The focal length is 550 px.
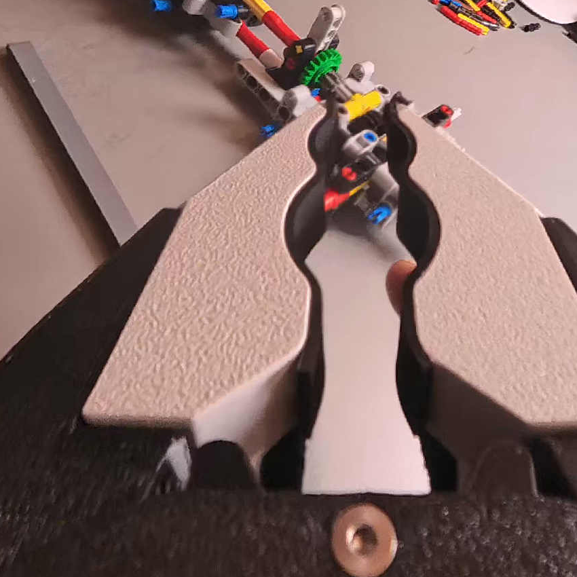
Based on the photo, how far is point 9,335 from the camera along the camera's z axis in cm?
17.1

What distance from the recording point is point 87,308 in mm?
84

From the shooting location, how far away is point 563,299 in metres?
0.08

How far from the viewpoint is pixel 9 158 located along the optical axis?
0.19 m

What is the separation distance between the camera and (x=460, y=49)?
0.31m

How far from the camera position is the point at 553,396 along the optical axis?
0.07m

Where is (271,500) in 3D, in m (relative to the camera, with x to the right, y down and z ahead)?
(-0.001, 0.019, 0.059)

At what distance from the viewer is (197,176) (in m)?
0.21

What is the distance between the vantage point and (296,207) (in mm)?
97

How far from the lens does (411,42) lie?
295mm
